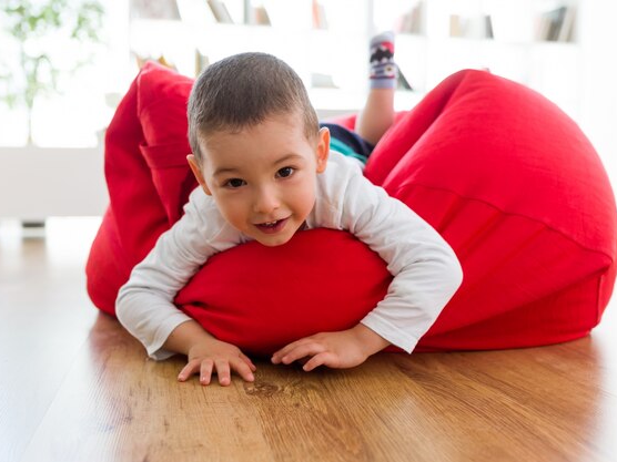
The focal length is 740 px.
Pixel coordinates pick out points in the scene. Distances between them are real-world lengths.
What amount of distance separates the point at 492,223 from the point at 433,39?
11.0 feet

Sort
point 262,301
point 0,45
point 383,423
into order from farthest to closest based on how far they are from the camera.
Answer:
point 0,45 > point 262,301 > point 383,423

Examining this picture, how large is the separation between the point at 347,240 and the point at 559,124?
567 millimetres

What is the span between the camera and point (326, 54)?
430cm

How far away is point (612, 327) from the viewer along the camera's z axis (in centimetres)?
164

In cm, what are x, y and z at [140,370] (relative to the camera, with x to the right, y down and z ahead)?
(-29, 24, 126)

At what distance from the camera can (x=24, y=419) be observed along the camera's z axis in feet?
3.34

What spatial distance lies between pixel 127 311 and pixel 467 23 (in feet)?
12.2

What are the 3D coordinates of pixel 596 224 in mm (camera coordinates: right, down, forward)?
(538, -12, 1379)

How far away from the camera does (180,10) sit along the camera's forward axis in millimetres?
4037

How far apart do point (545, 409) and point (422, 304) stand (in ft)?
0.85

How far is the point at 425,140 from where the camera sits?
1476mm

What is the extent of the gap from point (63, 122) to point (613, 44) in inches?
128

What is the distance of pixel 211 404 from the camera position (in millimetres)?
1063

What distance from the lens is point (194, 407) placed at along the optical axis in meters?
1.05

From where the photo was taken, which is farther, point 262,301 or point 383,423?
point 262,301

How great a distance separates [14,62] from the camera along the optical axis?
4044 mm

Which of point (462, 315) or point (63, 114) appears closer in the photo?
point (462, 315)

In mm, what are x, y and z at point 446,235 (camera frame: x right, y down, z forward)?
(251, 8, 1336)

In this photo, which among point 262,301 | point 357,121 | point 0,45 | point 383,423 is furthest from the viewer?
point 0,45

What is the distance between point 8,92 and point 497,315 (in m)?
3.26

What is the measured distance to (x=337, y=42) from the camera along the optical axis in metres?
4.29

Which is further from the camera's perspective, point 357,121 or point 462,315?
point 357,121
